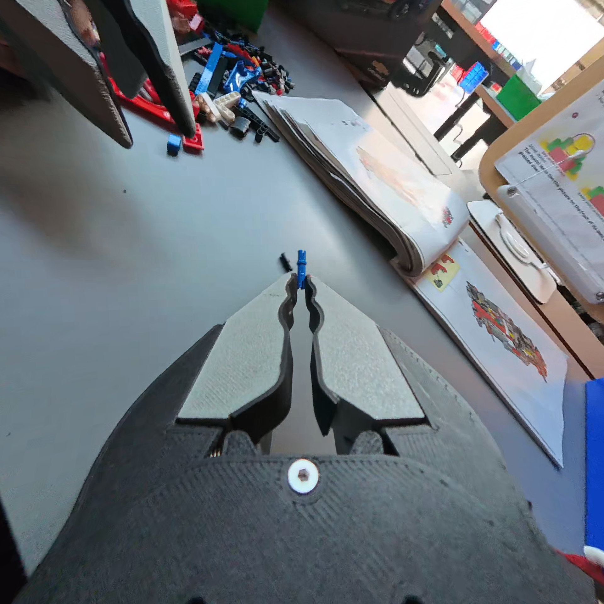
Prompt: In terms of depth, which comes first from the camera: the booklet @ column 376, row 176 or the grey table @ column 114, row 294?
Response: the grey table

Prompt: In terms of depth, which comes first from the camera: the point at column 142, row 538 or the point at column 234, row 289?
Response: the point at column 142, row 538

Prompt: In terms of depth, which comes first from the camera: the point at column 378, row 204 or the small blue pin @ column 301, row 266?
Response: the small blue pin @ column 301, row 266

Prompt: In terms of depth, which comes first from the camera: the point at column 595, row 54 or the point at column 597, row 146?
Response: the point at column 597, row 146

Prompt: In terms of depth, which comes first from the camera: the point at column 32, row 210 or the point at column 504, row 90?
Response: the point at column 32, row 210

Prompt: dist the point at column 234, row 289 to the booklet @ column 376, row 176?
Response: approx. 24.3 cm

